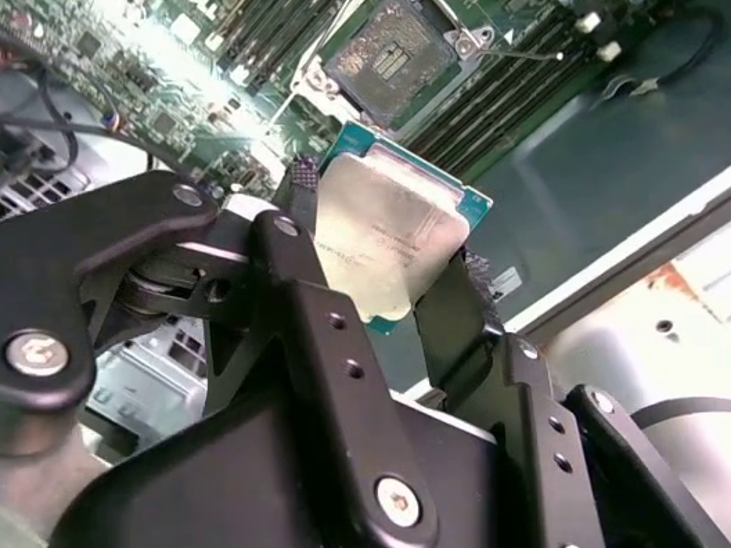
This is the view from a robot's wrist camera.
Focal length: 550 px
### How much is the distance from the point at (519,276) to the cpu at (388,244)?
About 130mm

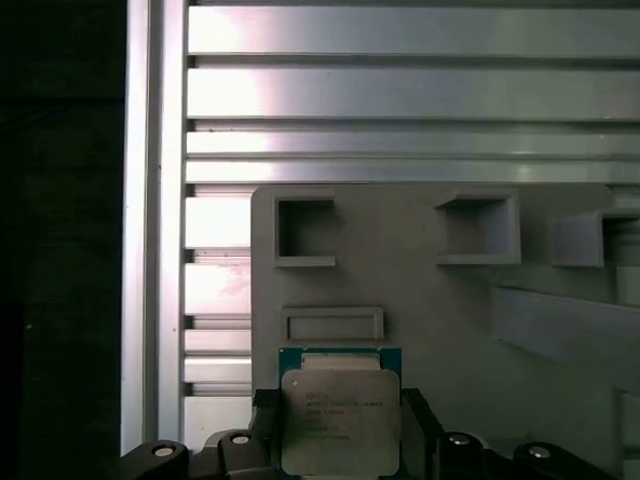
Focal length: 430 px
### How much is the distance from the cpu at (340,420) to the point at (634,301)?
About 217mm

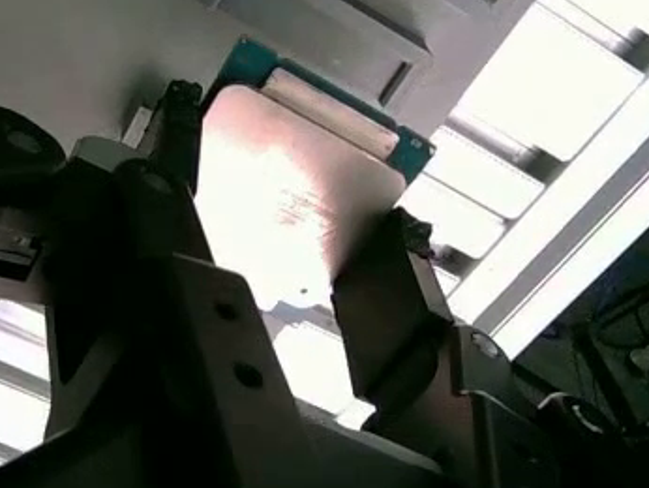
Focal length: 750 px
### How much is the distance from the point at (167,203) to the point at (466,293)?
About 164mm

